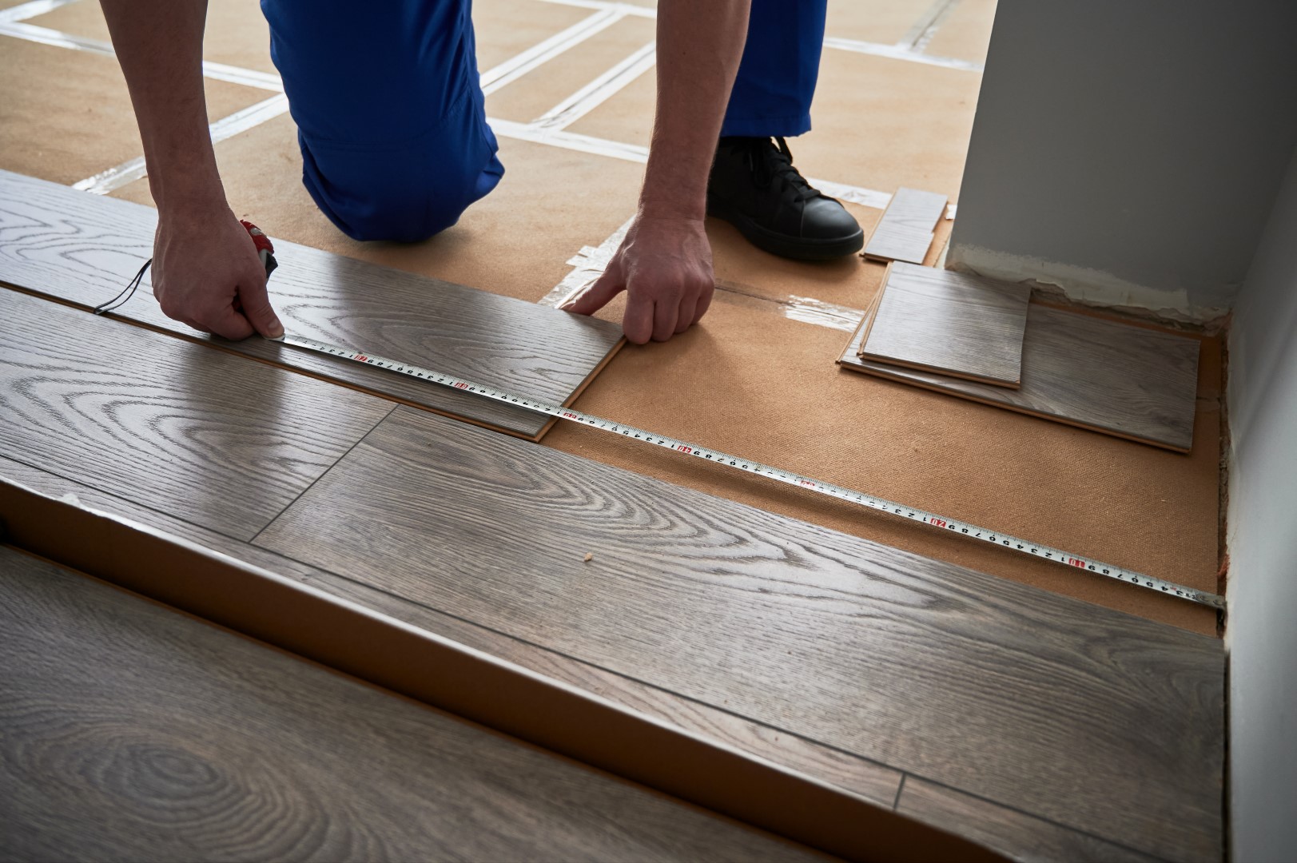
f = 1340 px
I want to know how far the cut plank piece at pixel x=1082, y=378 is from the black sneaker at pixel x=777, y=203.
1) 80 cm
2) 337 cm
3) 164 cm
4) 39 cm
4) 39 cm
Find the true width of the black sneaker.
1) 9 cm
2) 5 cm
1) 9 cm
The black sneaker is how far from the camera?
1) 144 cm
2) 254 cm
1) 144 cm
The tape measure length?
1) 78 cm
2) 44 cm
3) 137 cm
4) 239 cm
1) 78 cm
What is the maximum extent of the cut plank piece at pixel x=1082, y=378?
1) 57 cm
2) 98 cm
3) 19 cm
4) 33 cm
4) 33 cm
